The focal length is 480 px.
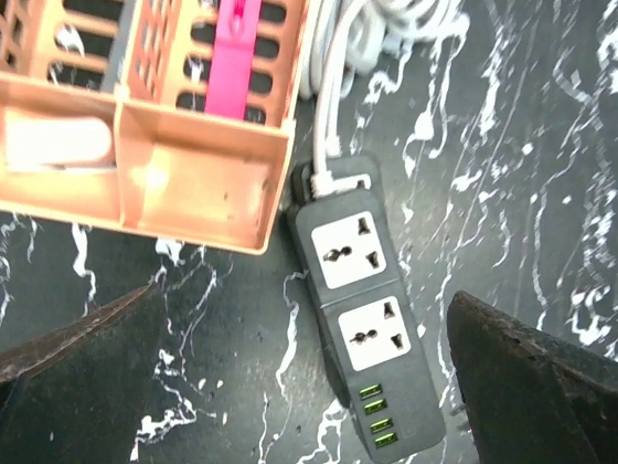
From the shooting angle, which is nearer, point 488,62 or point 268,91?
point 268,91

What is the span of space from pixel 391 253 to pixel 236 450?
6.85 inches

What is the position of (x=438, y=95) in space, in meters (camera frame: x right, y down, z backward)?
(0.092, -0.096, -0.337)

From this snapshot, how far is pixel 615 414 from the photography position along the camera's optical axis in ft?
0.215

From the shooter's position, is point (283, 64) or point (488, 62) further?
point (488, 62)

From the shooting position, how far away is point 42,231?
0.991 feet

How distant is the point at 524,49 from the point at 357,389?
0.268 metres

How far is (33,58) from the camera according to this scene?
0.971 ft

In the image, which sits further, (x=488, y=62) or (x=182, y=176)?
(x=488, y=62)

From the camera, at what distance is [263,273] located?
12.63 inches

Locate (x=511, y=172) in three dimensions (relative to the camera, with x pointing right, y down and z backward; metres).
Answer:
(0.147, -0.043, -0.345)

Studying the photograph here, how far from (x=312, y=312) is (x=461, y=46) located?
214mm

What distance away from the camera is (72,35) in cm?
30.1

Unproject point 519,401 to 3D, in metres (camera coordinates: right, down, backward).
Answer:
(0.043, 0.035, -0.096)

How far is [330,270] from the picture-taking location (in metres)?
0.258

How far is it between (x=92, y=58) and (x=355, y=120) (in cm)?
17.5

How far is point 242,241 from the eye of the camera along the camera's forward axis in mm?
316

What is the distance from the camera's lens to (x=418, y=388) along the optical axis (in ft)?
0.887

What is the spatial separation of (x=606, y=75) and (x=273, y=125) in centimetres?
25.4

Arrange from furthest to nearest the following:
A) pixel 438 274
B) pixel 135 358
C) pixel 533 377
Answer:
pixel 438 274, pixel 135 358, pixel 533 377

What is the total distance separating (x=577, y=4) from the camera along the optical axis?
352 mm

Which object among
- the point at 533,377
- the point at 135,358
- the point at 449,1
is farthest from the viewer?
the point at 449,1

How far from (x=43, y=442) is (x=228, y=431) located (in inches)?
10.01
